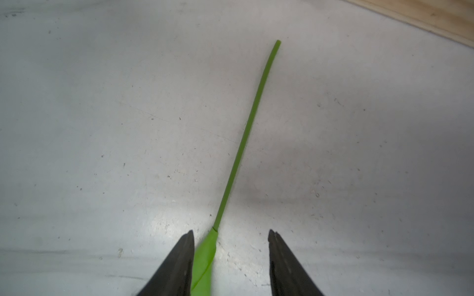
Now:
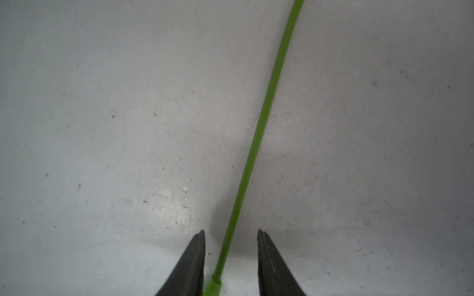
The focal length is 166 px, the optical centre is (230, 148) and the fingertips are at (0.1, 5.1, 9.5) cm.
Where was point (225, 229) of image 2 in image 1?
[221, 198]
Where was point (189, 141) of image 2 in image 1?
[201, 136]
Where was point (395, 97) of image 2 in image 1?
[332, 114]
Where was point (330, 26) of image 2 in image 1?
[291, 71]
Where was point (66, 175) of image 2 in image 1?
[115, 156]
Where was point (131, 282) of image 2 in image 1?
[154, 235]
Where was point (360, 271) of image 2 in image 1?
[314, 230]
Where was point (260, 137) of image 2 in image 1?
[247, 136]
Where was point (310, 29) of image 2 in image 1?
[279, 72]
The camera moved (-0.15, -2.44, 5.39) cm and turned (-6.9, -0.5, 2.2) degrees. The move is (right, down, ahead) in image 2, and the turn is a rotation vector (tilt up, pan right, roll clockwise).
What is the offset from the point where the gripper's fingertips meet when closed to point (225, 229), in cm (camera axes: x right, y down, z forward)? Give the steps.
Same point in image 1: (221, 198)
Lens distortion: small
With the camera's turn undone = (221, 198) rotated by (6.9, 0.5, -2.2) degrees = (224, 177)
Parallax in y = 177 − 229 = -52 px
Pixels from centre = 177 − 148 = 29 px
Depth = (focal length × move down − pixels from centre × move ahead) / parallax = (166 × (-2.44) − 29 × 5.39) / (-52) = (-405.04 − 156.31) / (-52) = -561.35 / (-52) = 10.8 cm
Right of the camera ≈ -0.3 cm
Down from the camera ≈ 4.9 cm
Offset = (right, down, depth) − fingertips = (-0.3, 4.9, 10.8) − (0.1, 5.1, 9.5) = (-0.4, -0.2, 1.3) cm
Between the fingers? maybe
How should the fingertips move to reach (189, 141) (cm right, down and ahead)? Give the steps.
Same point in image 1: (201, 136)
Lens distortion: small
With the camera's turn undone = (201, 136) rotated by (6.9, 0.5, -2.2) degrees = (201, 117)
Parallax in y = 117 − 141 = -24 px
Pixels from centre = 117 − 148 = -31 px
Depth = (focal length × move down − pixels from centre × move ahead) / parallax = (166 × (-2.44) − (-31) × 5.39) / (-24) = (-405.04 − (-167.09)) / (-24) = -237.95 / (-24) = 9.9 cm
Right of the camera = (x − centre x) × depth / focal length = (189 − 230) × 9.9 / 166 = -2.4 cm
Down from the camera = (y − centre y) × depth / focal length = (141 − 148) × 9.9 / 166 = -0.4 cm
Offset = (right, down, depth) − fingertips = (-2.4, -0.4, 9.9) − (0.1, 5.1, 9.5) = (-2.5, -5.5, 0.4) cm
Between the fingers? no
